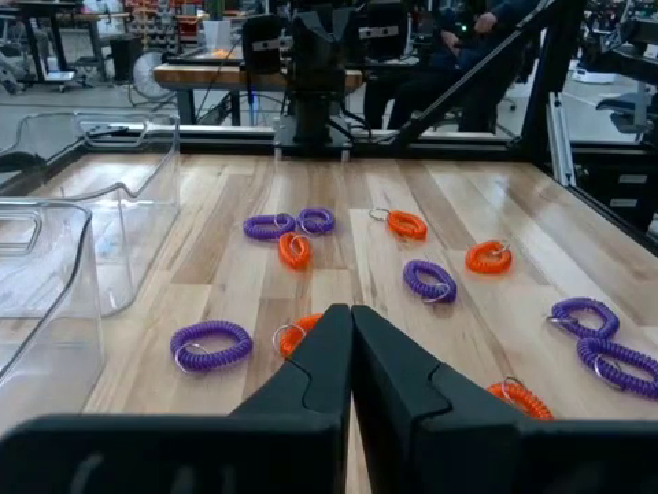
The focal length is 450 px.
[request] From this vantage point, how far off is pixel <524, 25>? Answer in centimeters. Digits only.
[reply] 63.6
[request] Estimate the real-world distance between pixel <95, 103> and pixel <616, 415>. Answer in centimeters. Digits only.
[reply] 430.7
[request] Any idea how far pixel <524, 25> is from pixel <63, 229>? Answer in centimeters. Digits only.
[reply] 64.7
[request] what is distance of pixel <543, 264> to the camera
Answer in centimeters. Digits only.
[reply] 44.0
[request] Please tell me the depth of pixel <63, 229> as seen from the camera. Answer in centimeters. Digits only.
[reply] 28.1
